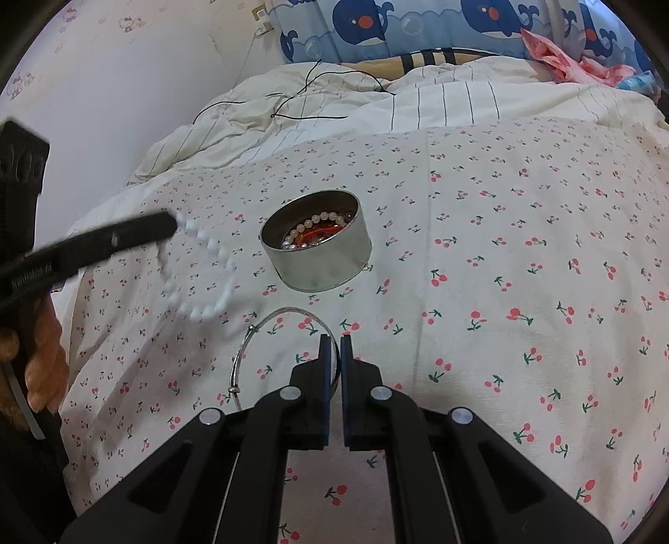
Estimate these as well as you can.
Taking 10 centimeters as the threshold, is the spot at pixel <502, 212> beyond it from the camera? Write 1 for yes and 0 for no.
1
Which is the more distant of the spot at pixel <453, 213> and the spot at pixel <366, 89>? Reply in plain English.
The spot at pixel <366, 89> is further.
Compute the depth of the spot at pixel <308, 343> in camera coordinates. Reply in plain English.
It's 18.6 centimeters away.
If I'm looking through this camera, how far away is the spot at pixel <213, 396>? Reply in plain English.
Estimated at 17.8 centimeters.
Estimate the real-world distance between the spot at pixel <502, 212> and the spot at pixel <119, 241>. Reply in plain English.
About 29.0 centimeters.
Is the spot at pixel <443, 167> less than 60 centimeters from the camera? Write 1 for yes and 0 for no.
1
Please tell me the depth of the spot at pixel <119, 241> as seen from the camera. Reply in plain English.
Roughly 10.1 centimeters from the viewpoint.
